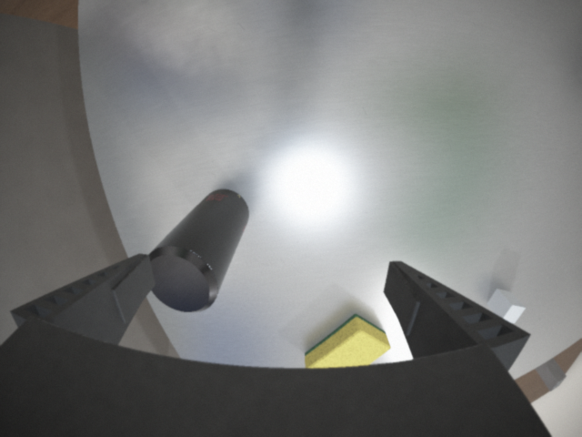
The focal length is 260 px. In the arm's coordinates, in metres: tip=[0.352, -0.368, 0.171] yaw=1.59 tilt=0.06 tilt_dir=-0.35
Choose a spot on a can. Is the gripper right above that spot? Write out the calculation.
Can: at (199, 252)
Where the gripper would land: (282, 183)
Gap right in the image ≈ -0.045 m
Gap up in the image ≈ -0.011 m
Image right, in the arm's axes = (cos(yaw), sin(yaw)) = (cos(1.59), sin(1.59)) = (-0.019, 1.000)
Image up, in the arm's axes = (-sin(yaw), cos(yaw)) = (-1.000, -0.019)
Move = gap right × image right + gap up × image up = -0.045 × (-0.019, 1.000) + (-0.011) × (-1.000, -0.019) = (0.012, -0.045) m
Goal = tip + move = (0.352, -0.368) + (0.012, -0.045) = (0.364, -0.413) m
Length of the move = √(0.012² + (-0.045)²) = 0.047 m
Lined up (within 0.02 m)? 0.047 ≥ 0.02, so no
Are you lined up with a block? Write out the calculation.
Block: at (506, 305)
Where the gripper would land: (282, 183)
Gap right in the image ≈ 0.335 m
Gap up in the image ≈ -0.155 m
Image right, in the arm's axes = (cos(yaw), sin(yaw)) = (cos(1.59), sin(1.59)) = (-0.019, 1.000)
Image up, in the arm's axes = (-sin(yaw), cos(yaw)) = (-1.000, -0.019)
Move = gap right × image right + gap up × image up = 0.335 × (-0.019, 1.000) + (-0.155) × (-1.000, -0.019) = (0.149, 0.338) m
Goal = tip + move = (0.352, -0.368) + (0.149, 0.338) = (0.501, -0.030) m
Length of the move = √(0.149² + 0.338²) = 0.369 m
Lined up (within 0.02 m)? 0.369 ≥ 0.02, so no
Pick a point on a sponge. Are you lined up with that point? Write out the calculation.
Sponge: at (349, 345)
Where the gripper would land: (282, 183)
Gap right in the image ≈ 0.088 m
Gap up in the image ≈ -0.199 m
Image right, in the arm's axes = (cos(yaw), sin(yaw)) = (cos(1.59), sin(1.59)) = (-0.019, 1.000)
Image up, in the arm's axes = (-sin(yaw), cos(yaw)) = (-1.000, -0.019)
Move = gap right × image right + gap up × image up = 0.088 × (-0.019, 1.000) + (-0.199) × (-1.000, -0.019) = (0.197, 0.092) m
Goal = tip + move = (0.352, -0.368) + (0.197, 0.092) = (0.549, -0.276) m
Length of the move = √(0.197² + 0.092²) = 0.217 m
Lined up (within 0.02 m)? 0.217 ≥ 0.02, so no
